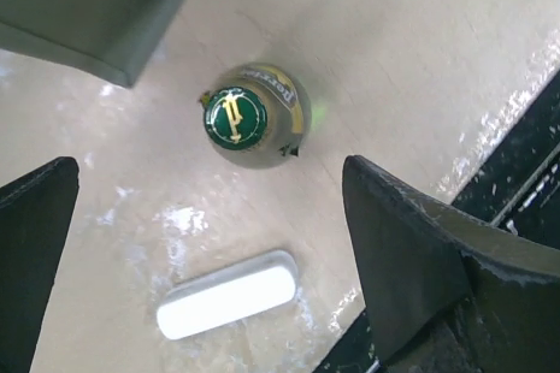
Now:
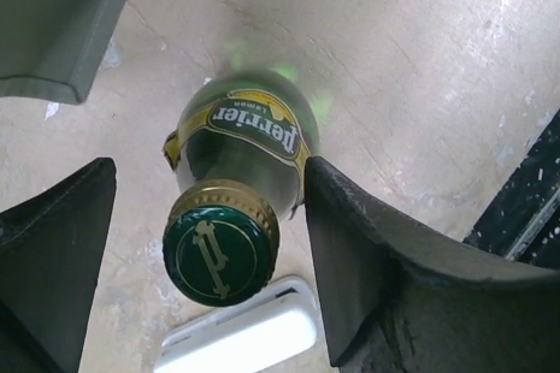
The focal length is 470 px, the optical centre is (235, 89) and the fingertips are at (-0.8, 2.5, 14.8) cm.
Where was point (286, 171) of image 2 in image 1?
[283, 111]
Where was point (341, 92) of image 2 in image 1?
[335, 100]
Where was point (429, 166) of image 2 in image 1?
[400, 167]
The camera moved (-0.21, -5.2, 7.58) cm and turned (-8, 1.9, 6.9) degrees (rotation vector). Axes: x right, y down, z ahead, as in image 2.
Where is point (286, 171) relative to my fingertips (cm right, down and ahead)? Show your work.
Same point in image 1: (283, 111)
Lens distortion: small
Corrected for the turn = (283, 111) rotated by (8, -1.9, -6.9) degrees = (266, 40)
Disparity in y = 40 - 171 = -131 px
Pixels from centre = 40 - 89 = -49 px
Depth = (focal length * move down - pixels from centre * move ahead) / disparity = (470 * (-5.2) - (-49) * 7.58) / (-131) = (-2444 - (-371.42)) / (-131) = -2072.58 / (-131) = 15.8 cm
Right of the camera = (x - centre x) * depth / focal length = (286 - 235) * 15.8 / 470 = 1.7 cm
Down from the camera = (y - centre y) * depth / focal length = (171 - 89) * 15.8 / 470 = 2.8 cm
Offset = (right, down, depth) - fingertips = (1.7, 2.8, 15.8) - (-0.8, 2.5, 14.8) = (2.5, 0.3, 1.0) cm
Between the fingers? maybe
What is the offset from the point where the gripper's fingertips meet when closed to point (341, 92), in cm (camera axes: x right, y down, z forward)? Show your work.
Same point in image 1: (335, 100)
Lens distortion: small
Corrected for the turn = (335, 100) rotated by (8, -1.9, -6.9) degrees = (316, 23)
Disparity in y = 23 - 92 = -69 px
Pixels from centre = 23 - 89 = -66 px
Depth = (focal length * move down - pixels from centre * move ahead) / disparity = (470 * (-5.2) - (-66) * 7.58) / (-69) = (-2444 - (-500.28)) / (-69) = -1943.72 / (-69) = 28.2 cm
Right of the camera = (x - centre x) * depth / focal length = (341 - 235) * 28.2 / 470 = 6.4 cm
Down from the camera = (y - centre y) * depth / focal length = (92 - 89) * 28.2 / 470 = 0.2 cm
Offset = (right, down, depth) - fingertips = (6.4, 0.2, 28.2) - (-0.8, 2.5, 14.8) = (7.2, -2.3, 13.4) cm
Between the fingers? no
